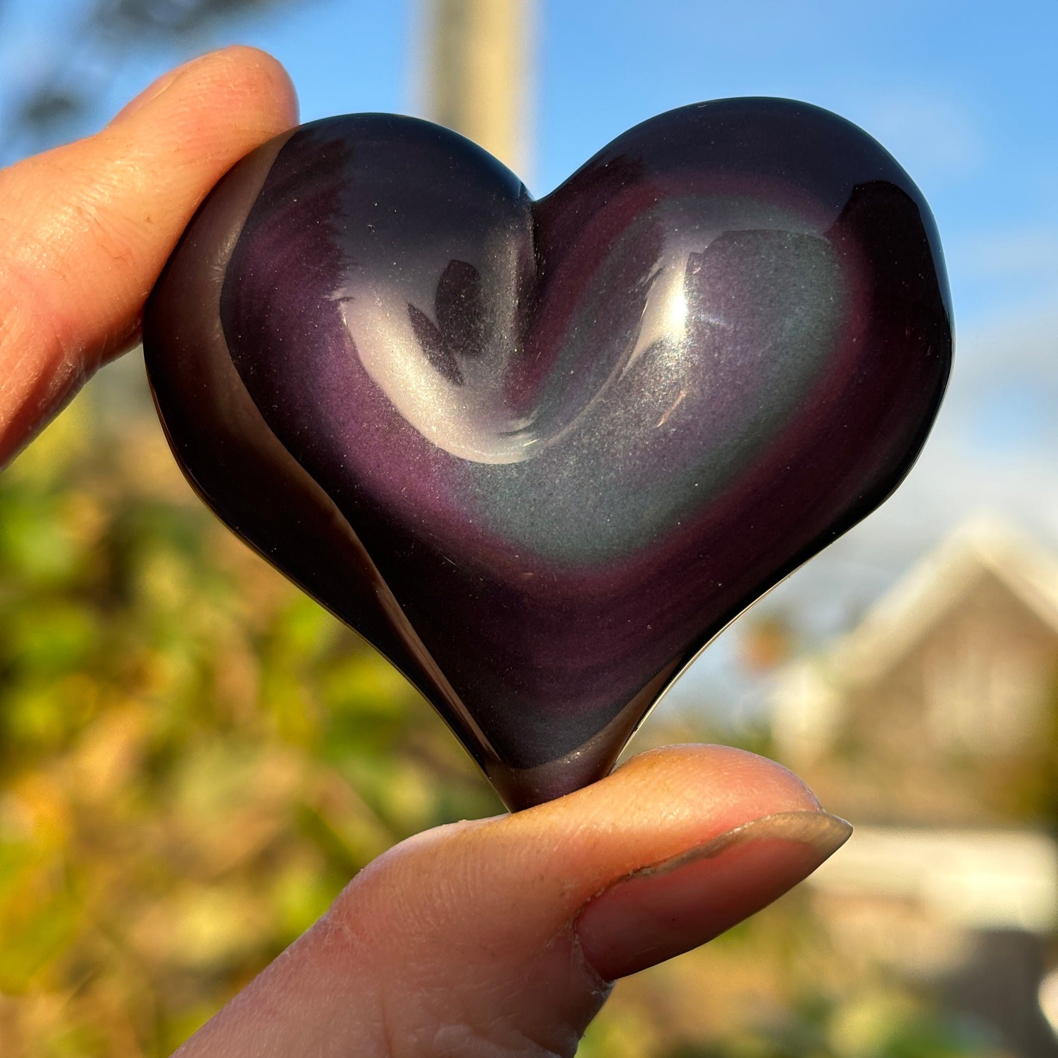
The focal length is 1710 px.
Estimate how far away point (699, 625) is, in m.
0.12
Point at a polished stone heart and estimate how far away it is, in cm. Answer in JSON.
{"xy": [550, 398], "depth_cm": 11.6}
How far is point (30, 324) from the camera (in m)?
0.12
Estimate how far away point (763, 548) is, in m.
0.12
